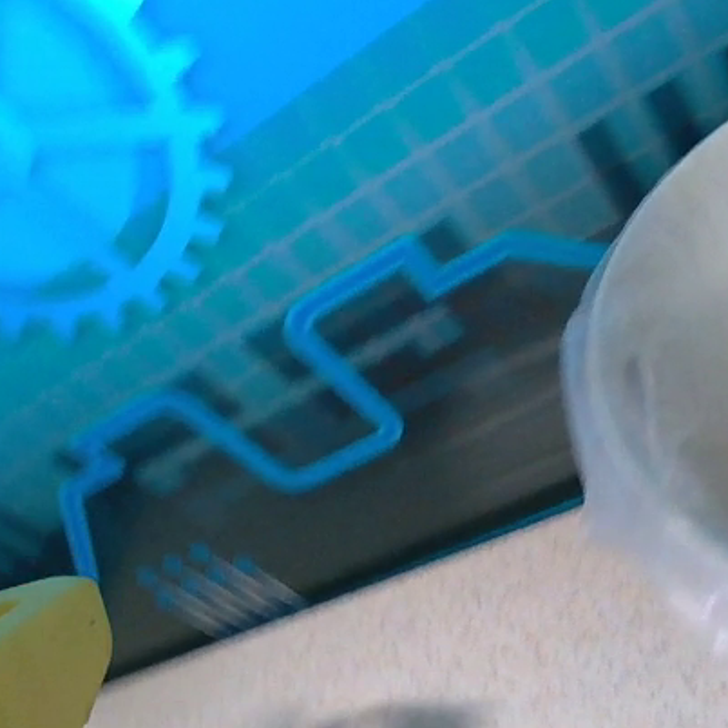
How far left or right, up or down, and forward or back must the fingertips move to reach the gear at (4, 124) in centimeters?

Left 24.3 centimeters / up 1.1 centimeters / forward 33.4 centimeters.

